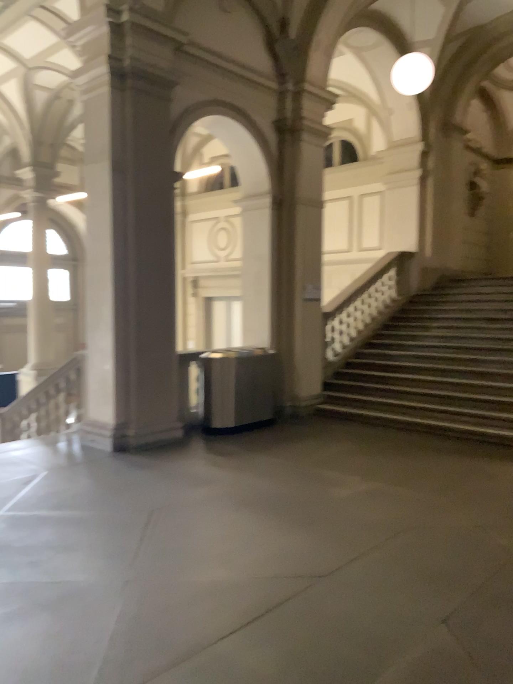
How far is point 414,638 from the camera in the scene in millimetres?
2727

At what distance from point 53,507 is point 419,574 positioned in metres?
2.73

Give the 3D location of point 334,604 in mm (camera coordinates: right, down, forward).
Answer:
(416, 1427, 3037)

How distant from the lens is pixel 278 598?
309 centimetres

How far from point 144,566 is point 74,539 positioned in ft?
2.18

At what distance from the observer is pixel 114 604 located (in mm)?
3023

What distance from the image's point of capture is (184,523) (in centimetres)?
411

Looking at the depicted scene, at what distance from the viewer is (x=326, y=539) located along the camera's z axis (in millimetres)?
3850

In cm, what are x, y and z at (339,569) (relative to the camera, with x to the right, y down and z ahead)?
(50, 140, 343)

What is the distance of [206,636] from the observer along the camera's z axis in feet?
8.98

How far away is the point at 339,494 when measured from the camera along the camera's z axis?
15.5ft

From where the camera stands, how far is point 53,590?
10.4 feet

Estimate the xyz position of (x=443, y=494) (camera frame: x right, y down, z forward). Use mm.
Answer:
(1550, 1316, 4723)

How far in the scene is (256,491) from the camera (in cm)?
480
